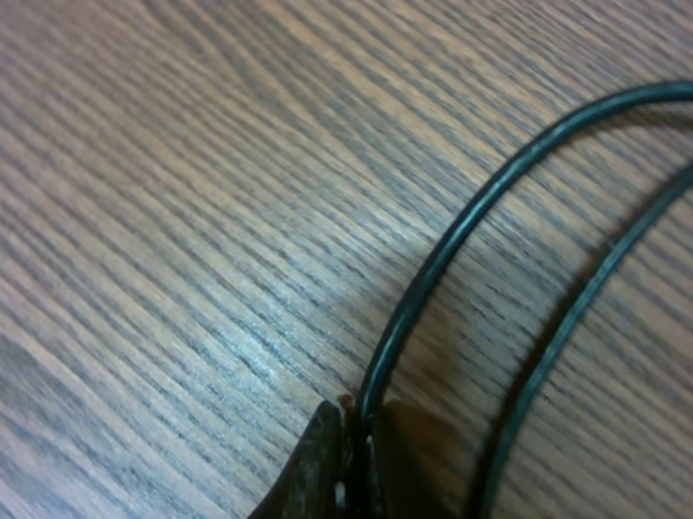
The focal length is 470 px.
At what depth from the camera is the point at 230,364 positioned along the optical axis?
10.6 centimetres

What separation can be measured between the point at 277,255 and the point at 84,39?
78 mm

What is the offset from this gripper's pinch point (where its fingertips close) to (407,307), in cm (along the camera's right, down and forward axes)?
(1.0, -2.4, 0.9)

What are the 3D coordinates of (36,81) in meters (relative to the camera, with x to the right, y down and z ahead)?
(-0.080, -0.046, 0.123)

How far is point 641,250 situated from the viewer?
102 millimetres

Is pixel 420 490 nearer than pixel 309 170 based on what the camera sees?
Yes

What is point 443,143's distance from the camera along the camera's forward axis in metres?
0.110

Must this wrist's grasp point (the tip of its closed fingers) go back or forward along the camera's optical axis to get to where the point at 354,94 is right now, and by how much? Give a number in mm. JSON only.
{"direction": "forward", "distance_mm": 19}

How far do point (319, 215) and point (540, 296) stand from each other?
53mm

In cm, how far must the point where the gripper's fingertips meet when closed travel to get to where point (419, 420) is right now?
1.3

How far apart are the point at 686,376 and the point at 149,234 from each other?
4.92 inches

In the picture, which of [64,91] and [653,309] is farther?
[64,91]

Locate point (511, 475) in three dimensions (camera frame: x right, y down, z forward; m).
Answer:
(0.035, 0.046, 0.097)

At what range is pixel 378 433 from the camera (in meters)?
0.079

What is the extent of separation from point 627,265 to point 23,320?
5.50 inches

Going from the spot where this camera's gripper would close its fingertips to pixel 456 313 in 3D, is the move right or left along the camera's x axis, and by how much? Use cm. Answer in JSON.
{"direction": "right", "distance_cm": 2.1}

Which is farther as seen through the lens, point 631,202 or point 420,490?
point 631,202

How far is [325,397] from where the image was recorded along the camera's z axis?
0.103 meters

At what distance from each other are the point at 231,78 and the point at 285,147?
0.023 metres

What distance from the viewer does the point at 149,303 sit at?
0.110 m

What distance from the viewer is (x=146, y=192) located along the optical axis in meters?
0.115

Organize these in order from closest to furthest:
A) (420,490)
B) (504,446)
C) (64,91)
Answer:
(420,490), (504,446), (64,91)

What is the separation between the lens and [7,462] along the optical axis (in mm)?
107

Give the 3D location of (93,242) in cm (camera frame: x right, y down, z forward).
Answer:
(-6.0, -0.4, 11.4)

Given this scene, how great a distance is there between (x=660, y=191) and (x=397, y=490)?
9.1cm

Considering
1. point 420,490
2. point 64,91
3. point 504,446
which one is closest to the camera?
point 420,490

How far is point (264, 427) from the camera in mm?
103
